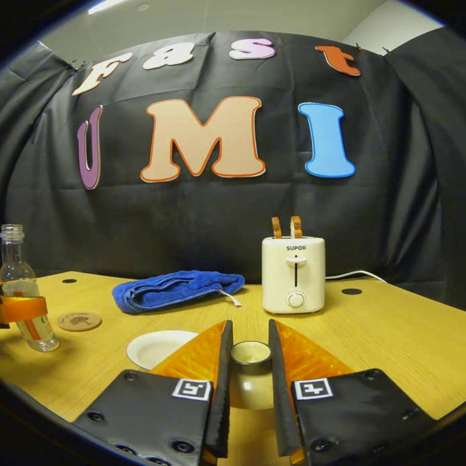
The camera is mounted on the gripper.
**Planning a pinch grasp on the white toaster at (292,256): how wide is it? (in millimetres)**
~129 mm

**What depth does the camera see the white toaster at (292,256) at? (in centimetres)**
~40.9 cm

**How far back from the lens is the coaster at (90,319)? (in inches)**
~11.7 in

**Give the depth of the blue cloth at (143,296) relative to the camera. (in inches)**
~16.1 in

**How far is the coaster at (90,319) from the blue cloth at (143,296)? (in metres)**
~0.141 m

